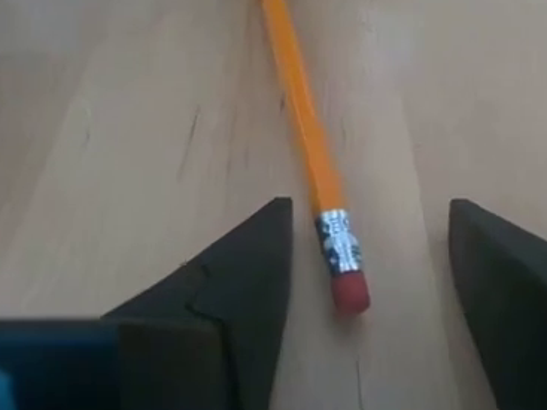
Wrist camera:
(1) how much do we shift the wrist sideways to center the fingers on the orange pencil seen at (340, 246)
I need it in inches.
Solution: 0.3 left
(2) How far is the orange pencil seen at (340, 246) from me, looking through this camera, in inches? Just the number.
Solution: 4.0
